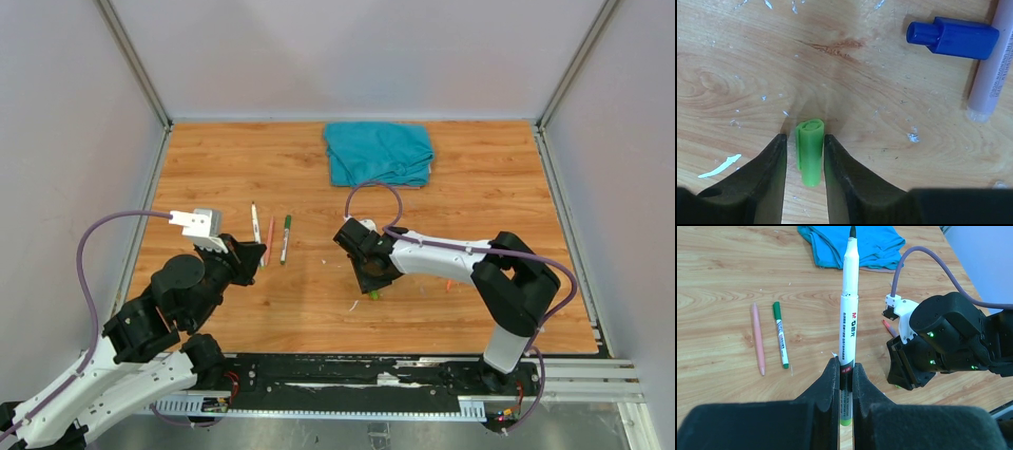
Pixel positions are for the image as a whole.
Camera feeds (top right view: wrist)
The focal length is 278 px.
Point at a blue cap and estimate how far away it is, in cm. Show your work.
Location: (953, 38)
Endpoints: (907, 31), (995, 43)
Size in pixels = sqrt((995 - 907)^2 + (43 - 31)^2) = 89 px
Physical size ≈ 3.5 cm
Distance = focal length * physical size / size in pixels = 278 * 3.5 / 89 = 10.9 cm
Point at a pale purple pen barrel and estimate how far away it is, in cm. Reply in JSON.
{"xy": [1005, 27], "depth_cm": 10.8}
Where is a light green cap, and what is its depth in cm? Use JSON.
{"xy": [811, 151], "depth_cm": 14.7}
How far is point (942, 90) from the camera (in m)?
0.134
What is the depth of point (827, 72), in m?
0.130
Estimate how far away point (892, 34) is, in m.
0.120
